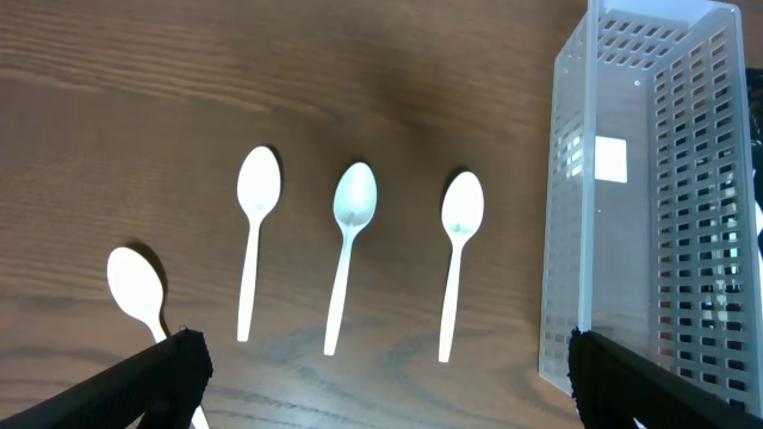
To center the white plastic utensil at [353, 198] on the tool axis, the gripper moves 1.1 inches to the left and 2.6 inches down.
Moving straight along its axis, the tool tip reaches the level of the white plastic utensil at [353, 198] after 9.6 inches.
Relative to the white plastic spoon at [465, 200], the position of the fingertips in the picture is lower.
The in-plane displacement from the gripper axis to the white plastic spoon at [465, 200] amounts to 2.9 inches to the right and 2.8 inches down.
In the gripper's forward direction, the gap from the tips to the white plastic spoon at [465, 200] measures 9.8 inches.
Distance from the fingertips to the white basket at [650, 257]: 14.4 inches.
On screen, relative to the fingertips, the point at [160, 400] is lower.
